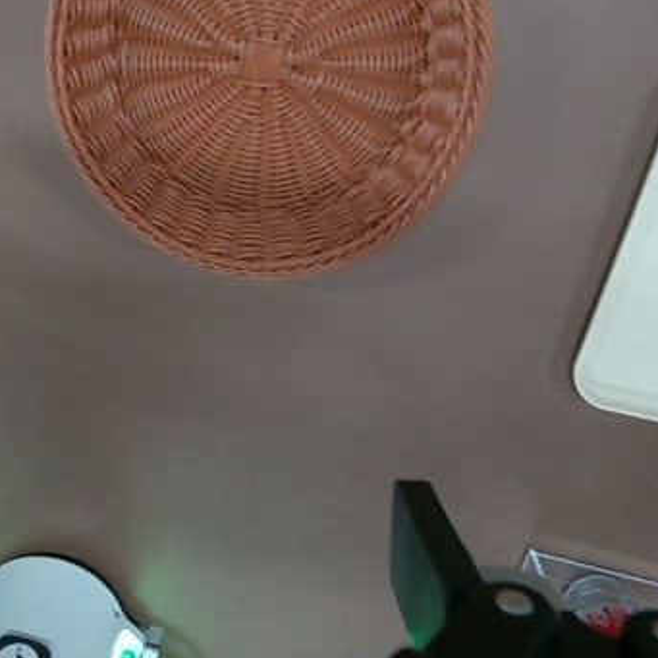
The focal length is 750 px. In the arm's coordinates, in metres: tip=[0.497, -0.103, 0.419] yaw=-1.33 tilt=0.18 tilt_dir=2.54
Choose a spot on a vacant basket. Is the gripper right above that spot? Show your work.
Vacant basket: pixel (269, 45)
Going straight down, the gripper lands at: (289, 167)
Error right in the picture ~ -0.015 m
Error up in the picture ~ 0.086 m
Picture right, in the arm's axes = (cos(yaw), sin(yaw)) = (cos(-1.33), sin(-1.33)) = (0.238, -0.971)
Picture up, in the arm's axes = (-sin(yaw), cos(yaw)) = (0.971, 0.238)
Move = error right * picture right + error up * picture up = -0.015 * (0.238, -0.971) + 0.086 * (0.971, 0.238) = (0.080, 0.035) m
Target = tip + move = (0.497, -0.103) + (0.080, 0.035) = (0.577, -0.068) m
Distance to move = sqrt(0.080**2 + 0.035**2) = 0.087 m
Lined up (within 0.02 m)? 0.087 >= 0.02, so no
